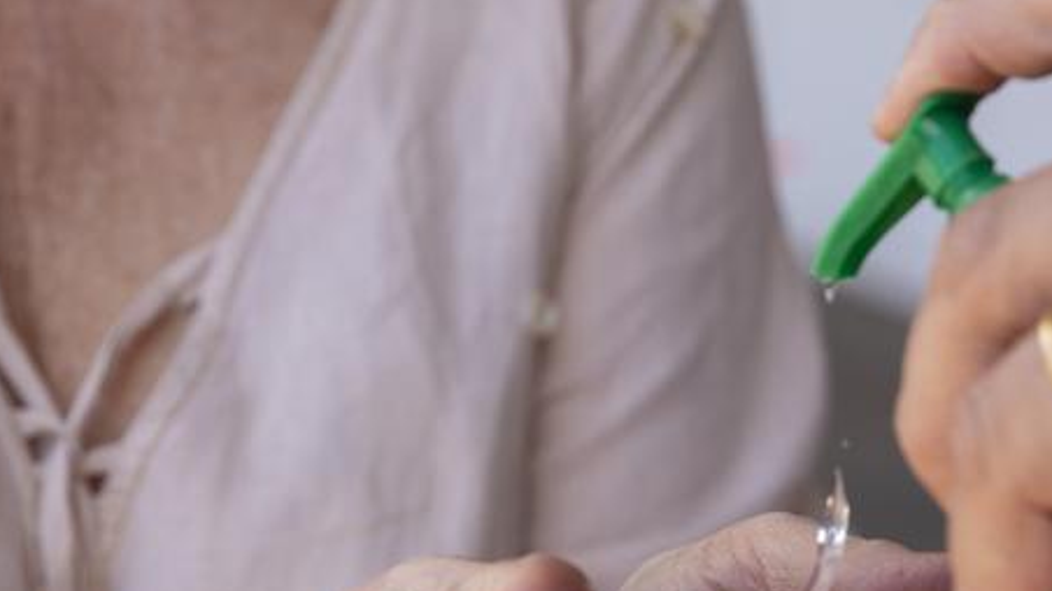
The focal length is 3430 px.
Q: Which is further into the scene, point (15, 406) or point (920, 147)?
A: Point (15, 406).
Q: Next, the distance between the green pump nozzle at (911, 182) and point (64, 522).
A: Roughly 32.1 cm.
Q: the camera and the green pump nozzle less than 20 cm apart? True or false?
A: False.
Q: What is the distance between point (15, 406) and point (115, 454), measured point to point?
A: Roughly 2.8 cm.
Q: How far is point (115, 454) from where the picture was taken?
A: Roughly 84.6 cm.
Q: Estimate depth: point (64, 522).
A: Roughly 82.6 cm.
